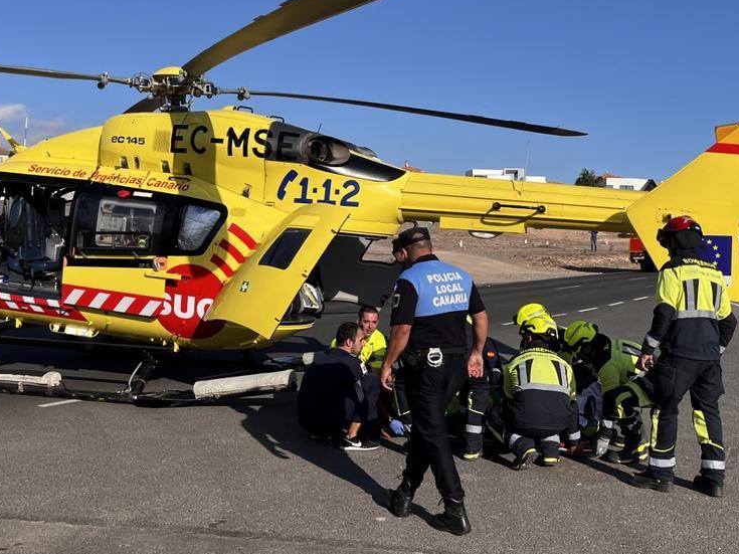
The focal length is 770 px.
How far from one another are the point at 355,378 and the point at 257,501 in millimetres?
1561

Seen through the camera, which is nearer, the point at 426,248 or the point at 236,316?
the point at 426,248

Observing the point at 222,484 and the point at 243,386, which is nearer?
the point at 222,484

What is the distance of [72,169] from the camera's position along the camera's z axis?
910 centimetres

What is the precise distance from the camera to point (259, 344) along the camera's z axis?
8.40m

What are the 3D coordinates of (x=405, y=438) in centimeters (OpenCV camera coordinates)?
(33, 147, 699)

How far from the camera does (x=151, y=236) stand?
8.55 meters

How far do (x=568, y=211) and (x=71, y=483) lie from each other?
566 centimetres

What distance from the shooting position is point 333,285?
9084 mm

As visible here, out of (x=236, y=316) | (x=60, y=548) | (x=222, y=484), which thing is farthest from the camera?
(x=236, y=316)

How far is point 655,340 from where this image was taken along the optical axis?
565 cm

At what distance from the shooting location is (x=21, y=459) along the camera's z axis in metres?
6.32

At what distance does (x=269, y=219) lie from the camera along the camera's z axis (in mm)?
8585

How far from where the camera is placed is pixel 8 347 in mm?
11532

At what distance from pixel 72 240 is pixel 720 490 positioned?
690 centimetres

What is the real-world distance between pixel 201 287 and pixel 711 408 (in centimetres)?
524

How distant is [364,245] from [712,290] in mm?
4179

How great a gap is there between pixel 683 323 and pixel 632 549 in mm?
1835

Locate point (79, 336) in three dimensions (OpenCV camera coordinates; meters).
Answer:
(-3.25, 0.67, 8.88)

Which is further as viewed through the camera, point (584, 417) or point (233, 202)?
point (233, 202)

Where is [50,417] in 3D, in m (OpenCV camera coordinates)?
(-3.11, 1.38, 7.73)

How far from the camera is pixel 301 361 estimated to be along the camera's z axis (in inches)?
369

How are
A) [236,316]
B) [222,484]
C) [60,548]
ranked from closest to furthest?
[60,548] → [222,484] → [236,316]
